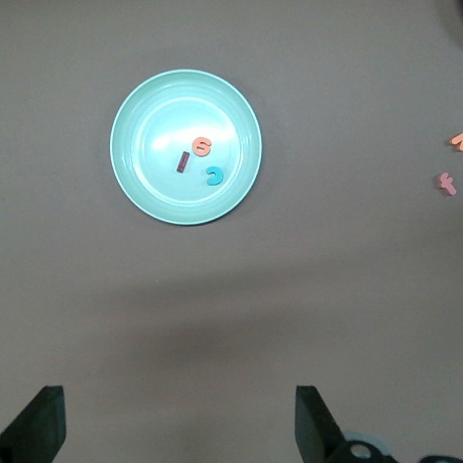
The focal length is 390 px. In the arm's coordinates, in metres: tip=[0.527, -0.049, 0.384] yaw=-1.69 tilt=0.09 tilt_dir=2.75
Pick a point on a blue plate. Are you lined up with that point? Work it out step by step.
Blue plate: pixel (181, 106)
Going straight down, the gripper lands at: (205, 243)
Gap right in the image ≈ -0.029 m
Gap up in the image ≈ 0.184 m
Image right, in the arm's axes = (cos(yaw), sin(yaw)) = (cos(-1.69), sin(-1.69)) = (-0.119, -0.993)
Image up, in the arm's axes = (-sin(yaw), cos(yaw)) = (0.993, -0.119)
Move = gap right × image right + gap up × image up = -0.029 × (-0.119, -0.993) + 0.184 × (0.993, -0.119) = (0.186, 0.007) m
New position = tip + move = (0.527, -0.049) + (0.186, 0.007) = (0.713, -0.042) m
Length of the move = √(0.186² + 0.007²) = 0.186 m
Lined up (within 0.02 m)? 0.186 ≥ 0.02, so no
